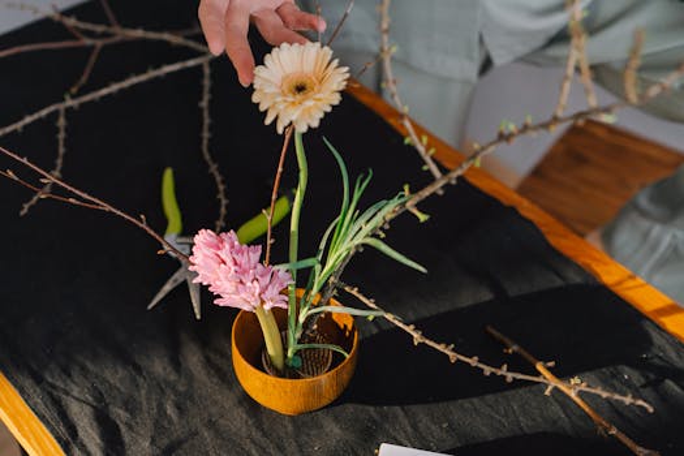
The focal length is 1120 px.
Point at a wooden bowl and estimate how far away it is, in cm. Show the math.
Location: (292, 387)
Edge pixels: (233, 364), (355, 365)
Span in pixels = √((355 - 233)² + (365 - 364)²) = 122 px
Physical span ≈ 12.3 cm
Distance = focal length · physical span / span in pixels = 1120 · 12.3 / 122 = 112.9 cm
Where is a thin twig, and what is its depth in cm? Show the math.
Location: (484, 366)
Edge pixels: (340, 285), (650, 411)
Span in pixels = √((650 - 340)² + (411 - 285)²) = 335 px
Physical span ≈ 31.6 cm
Distance = focal length · physical span / span in pixels = 1120 · 31.6 / 335 = 105.6 cm
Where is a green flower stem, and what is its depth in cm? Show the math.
Location: (296, 244)
Edge pixels: (288, 358), (301, 134)
Span in pixels = √((301 - 288)² + (358 - 134)²) = 224 px
Physical span ≈ 21.6 cm
Distance = focal length · physical span / span in pixels = 1120 · 21.6 / 224 = 108.0 cm
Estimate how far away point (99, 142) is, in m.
1.532
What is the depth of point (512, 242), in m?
1.387
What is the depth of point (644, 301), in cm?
131.6
